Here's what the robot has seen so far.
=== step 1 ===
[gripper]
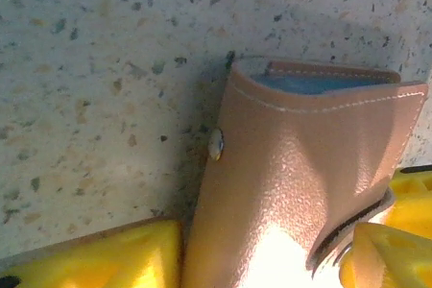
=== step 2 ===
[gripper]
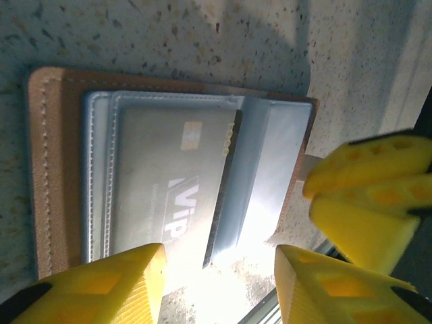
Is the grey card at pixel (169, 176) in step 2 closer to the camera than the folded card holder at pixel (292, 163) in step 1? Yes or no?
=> no
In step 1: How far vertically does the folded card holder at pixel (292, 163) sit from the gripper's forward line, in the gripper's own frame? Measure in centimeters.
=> up 2.8 cm
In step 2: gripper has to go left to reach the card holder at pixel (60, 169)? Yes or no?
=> yes
